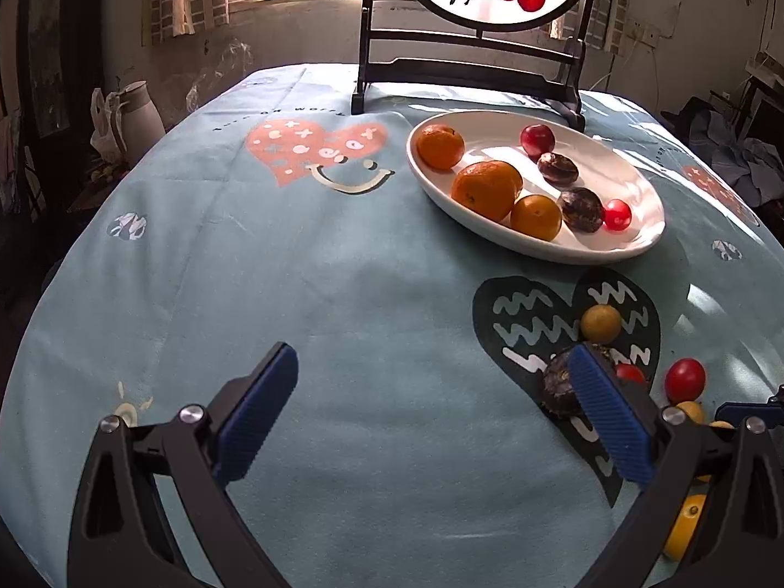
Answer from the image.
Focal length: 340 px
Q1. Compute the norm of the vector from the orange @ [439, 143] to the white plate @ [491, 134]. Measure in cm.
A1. I'd say 11.6 cm.

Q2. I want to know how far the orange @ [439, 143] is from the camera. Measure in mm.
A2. Depth: 291 mm.

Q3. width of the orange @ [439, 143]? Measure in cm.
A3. It measures about 4.4 cm.

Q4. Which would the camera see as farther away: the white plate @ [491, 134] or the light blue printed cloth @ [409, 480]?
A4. The white plate, I'd say.

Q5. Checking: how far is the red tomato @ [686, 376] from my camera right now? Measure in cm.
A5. 15.2 cm.

